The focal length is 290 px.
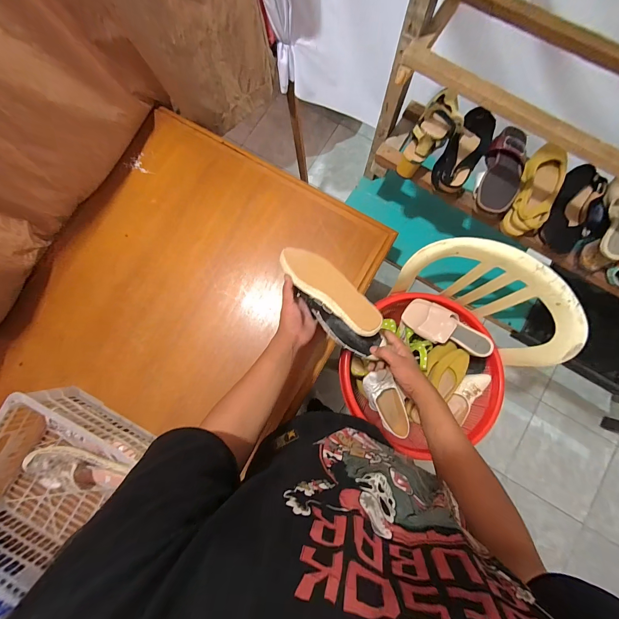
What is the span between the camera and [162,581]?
172 millimetres

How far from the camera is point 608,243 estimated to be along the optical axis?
2.004ft

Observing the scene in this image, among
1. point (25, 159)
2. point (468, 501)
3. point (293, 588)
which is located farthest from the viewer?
point (25, 159)

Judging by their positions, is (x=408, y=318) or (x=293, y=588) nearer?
(x=293, y=588)

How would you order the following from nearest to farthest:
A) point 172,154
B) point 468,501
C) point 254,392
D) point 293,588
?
point 293,588 → point 468,501 → point 254,392 → point 172,154

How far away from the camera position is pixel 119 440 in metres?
0.633

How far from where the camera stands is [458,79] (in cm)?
49.2

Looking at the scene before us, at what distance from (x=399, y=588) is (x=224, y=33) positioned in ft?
3.460

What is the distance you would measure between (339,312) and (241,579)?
16.84 inches

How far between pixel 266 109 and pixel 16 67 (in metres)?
1.262

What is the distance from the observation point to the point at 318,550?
0.216 m

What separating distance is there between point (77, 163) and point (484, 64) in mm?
934

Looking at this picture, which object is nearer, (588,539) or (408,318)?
(408,318)

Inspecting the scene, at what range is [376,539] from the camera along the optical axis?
0.819 ft

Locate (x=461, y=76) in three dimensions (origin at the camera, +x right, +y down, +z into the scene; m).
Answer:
(0.258, -0.395, 0.493)

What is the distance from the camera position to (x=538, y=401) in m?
1.358

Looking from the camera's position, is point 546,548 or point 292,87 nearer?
point 292,87

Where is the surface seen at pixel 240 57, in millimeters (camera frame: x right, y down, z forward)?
(-185, -677, 781)

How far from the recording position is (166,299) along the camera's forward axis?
738mm

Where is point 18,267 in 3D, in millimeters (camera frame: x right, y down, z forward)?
(-705, -103, 705)

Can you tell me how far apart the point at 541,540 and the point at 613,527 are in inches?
12.59

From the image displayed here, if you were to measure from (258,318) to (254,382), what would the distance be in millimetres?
256

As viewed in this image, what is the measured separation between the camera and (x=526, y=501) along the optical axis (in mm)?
1273
